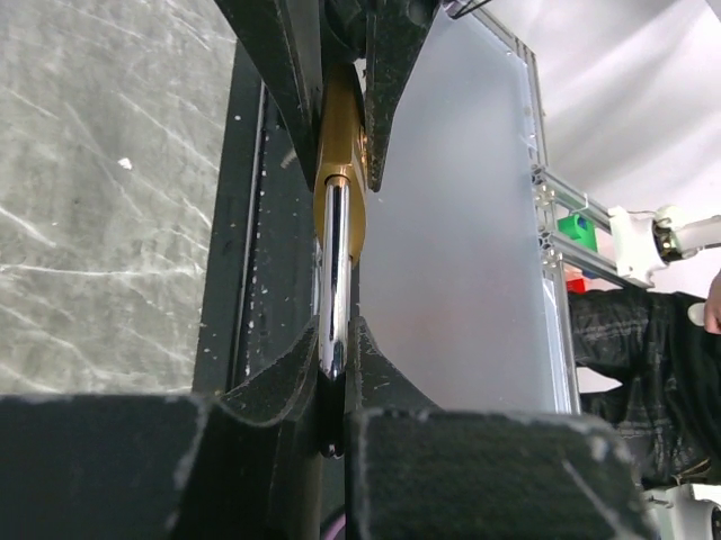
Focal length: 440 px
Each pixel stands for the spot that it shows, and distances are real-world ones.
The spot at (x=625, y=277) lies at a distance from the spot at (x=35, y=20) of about 97.1 centimeters.
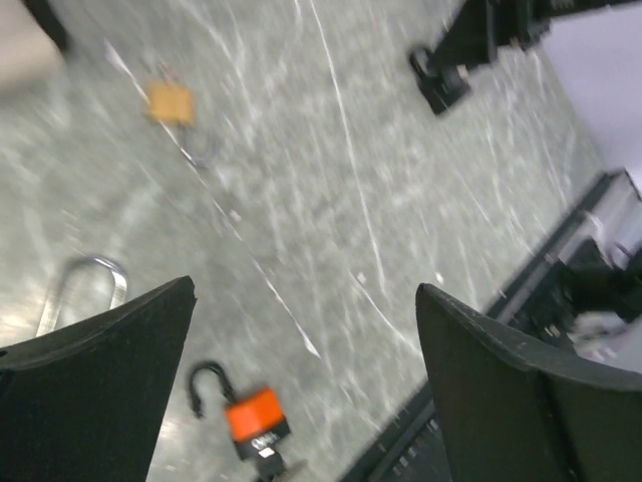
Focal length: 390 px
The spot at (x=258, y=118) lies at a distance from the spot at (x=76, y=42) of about 15.7 centimeters.
